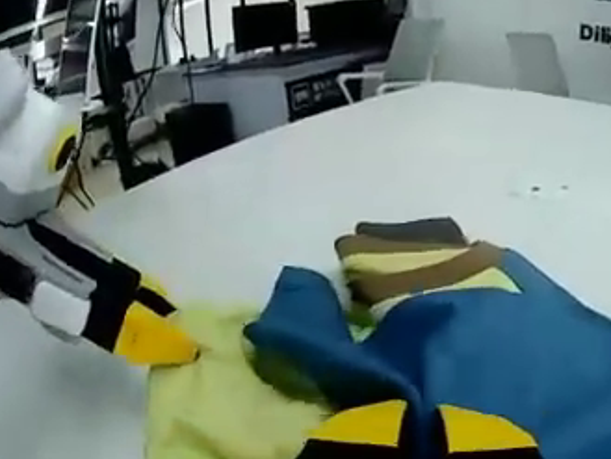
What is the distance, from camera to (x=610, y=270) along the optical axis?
0.727ft

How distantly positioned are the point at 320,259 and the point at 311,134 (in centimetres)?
37.4

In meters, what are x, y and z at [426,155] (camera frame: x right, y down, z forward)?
(0.151, -0.096, 0.475)

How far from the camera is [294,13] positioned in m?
2.722

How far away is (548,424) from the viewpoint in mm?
127

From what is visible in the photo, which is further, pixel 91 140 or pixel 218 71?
pixel 91 140

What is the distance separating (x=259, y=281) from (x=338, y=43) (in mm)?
3012

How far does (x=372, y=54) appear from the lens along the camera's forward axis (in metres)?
2.309

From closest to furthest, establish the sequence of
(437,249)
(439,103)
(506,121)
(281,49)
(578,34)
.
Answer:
(437,249), (506,121), (439,103), (578,34), (281,49)

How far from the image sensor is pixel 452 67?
226.1cm

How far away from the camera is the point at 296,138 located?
0.627 m

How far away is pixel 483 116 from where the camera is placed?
62.8 cm

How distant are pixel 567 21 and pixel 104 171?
4231 mm

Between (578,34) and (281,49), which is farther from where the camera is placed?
(281,49)

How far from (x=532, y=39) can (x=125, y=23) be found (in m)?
2.610

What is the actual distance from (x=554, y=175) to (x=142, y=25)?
6874mm

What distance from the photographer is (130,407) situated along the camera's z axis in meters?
0.203

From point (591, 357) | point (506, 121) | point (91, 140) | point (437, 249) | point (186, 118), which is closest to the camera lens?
point (591, 357)

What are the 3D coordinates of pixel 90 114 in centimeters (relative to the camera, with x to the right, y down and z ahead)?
(-35.4, -17.2, 53.6)

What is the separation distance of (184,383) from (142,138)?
4363 millimetres

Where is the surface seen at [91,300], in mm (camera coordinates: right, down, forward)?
(-116, 36, 184)

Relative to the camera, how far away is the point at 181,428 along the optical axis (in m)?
0.156

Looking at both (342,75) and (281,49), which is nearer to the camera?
(342,75)
